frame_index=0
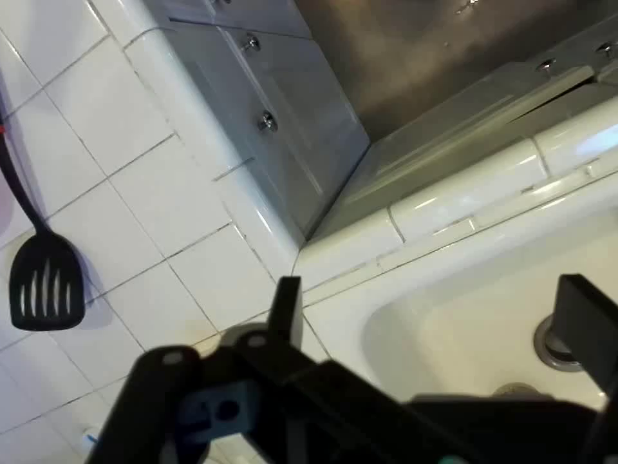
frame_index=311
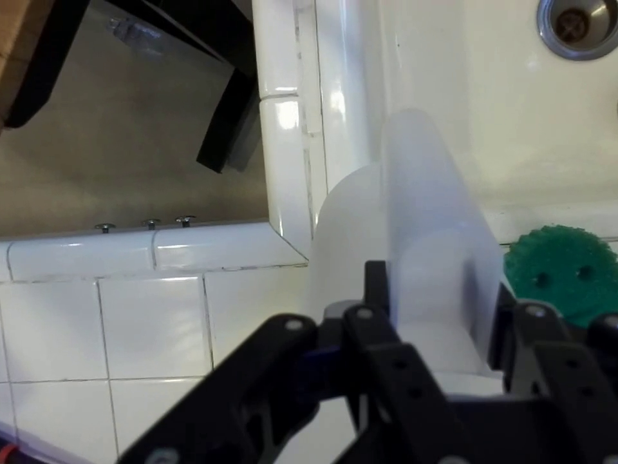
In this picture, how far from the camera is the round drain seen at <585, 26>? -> 55.7 centimeters
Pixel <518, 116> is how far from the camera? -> 56.9 centimeters
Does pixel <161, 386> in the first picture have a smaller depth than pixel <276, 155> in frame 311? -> yes
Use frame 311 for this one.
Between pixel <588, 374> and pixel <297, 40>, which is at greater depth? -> pixel <297, 40>
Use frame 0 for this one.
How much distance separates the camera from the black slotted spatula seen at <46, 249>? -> 58.5 centimeters
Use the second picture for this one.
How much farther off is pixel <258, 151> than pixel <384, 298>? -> 124.4 centimeters
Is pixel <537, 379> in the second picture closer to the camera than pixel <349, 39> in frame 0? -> yes
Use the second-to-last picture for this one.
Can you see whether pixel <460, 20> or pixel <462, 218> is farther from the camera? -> pixel <460, 20>
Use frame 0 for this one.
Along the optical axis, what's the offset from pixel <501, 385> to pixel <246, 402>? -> -62.4 centimeters
